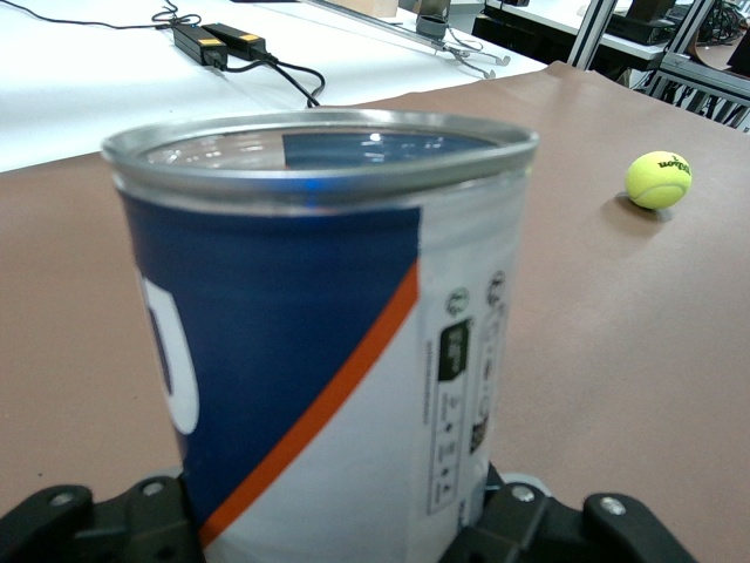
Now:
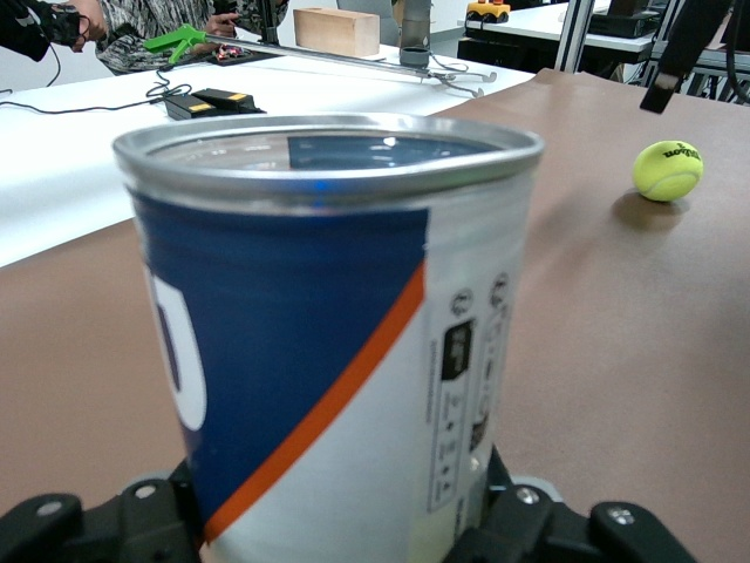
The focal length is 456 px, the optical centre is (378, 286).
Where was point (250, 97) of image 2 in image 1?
[262, 40]
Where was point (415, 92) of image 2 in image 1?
[428, 63]
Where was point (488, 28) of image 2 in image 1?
[507, 10]
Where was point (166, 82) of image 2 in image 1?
[175, 9]
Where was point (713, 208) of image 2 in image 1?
[692, 222]
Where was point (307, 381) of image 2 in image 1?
moved
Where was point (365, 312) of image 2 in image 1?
moved
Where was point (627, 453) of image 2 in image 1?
[583, 427]
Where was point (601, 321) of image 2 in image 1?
[577, 310]
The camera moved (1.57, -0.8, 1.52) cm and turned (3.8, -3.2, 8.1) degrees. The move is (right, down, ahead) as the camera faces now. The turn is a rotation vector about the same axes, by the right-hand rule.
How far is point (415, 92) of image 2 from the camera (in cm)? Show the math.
Match in image 1: (428, 63)
Lens distortion: small
With the camera's turn undone = (428, 63) rotated by (-3.8, 3.2, -8.1) degrees = (423, 92)
Parallax in x = 423 − 415 = 8 px, too small to triangulate
Depth ≈ 91.9 cm
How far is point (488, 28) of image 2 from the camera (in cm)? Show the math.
Match in image 1: (507, 10)
Lens distortion: small
With the camera's turn undone = (507, 10) rotated by (-3.8, 3.2, -8.1) degrees = (492, 29)
Parallax in x = 492 − 488 = 4 px, too small to triangulate
Depth ≈ 175.3 cm
